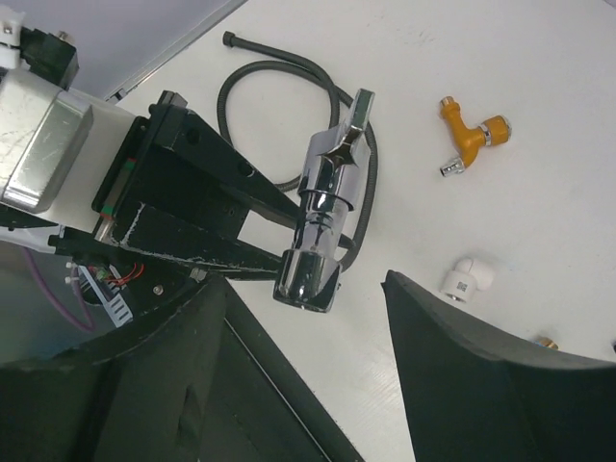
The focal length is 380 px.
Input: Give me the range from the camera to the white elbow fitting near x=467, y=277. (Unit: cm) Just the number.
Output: 46.2
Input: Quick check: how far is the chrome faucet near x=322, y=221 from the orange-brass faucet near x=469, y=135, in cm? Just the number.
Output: 43.2
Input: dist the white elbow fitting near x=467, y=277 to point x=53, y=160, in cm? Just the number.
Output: 44.7
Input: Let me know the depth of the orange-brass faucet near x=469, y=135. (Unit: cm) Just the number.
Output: 51.4
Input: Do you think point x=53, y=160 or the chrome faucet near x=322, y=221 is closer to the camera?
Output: point x=53, y=160
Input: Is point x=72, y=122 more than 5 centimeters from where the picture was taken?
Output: Yes.
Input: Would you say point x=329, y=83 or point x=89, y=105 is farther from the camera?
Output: point x=329, y=83
